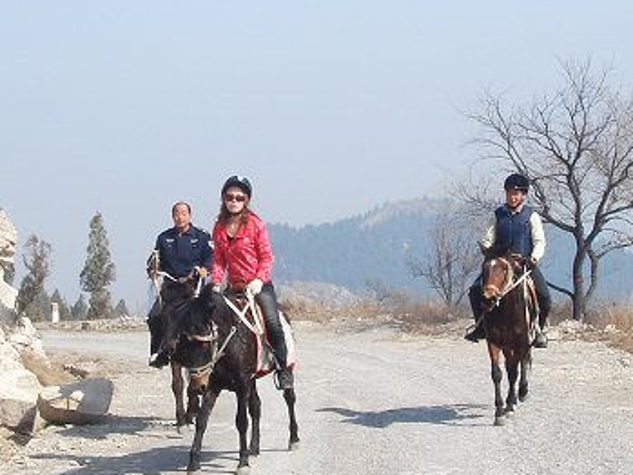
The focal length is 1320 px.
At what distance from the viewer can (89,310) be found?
5162cm

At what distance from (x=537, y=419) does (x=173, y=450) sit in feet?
15.2

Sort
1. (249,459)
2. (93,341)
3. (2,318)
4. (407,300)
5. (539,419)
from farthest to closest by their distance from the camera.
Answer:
(407,300), (93,341), (2,318), (539,419), (249,459)

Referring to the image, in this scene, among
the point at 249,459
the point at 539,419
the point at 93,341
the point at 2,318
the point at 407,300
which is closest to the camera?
the point at 249,459

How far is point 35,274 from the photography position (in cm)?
4194

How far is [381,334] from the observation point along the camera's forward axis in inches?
1217

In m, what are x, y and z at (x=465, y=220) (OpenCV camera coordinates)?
(4.29, -0.51, 38.17)

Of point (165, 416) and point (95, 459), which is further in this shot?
point (165, 416)

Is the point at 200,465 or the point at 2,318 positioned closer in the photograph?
the point at 200,465

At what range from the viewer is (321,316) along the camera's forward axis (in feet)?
117

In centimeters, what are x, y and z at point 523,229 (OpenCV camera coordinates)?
(250, -10, 1601)

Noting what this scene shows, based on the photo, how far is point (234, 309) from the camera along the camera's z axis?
1329 centimetres

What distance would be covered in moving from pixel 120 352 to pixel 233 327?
46.8 feet

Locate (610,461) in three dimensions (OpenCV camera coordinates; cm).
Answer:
(305, 232, 1388)

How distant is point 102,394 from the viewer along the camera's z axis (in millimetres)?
16905

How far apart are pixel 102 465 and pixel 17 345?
24.9ft

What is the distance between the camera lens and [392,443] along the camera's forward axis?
14920mm

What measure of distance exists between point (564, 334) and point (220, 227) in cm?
1568

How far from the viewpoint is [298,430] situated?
15502 mm

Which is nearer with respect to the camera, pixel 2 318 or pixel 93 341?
pixel 2 318

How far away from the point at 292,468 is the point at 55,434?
407 centimetres

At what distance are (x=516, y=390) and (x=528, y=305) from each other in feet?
5.95

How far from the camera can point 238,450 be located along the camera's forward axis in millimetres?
14775
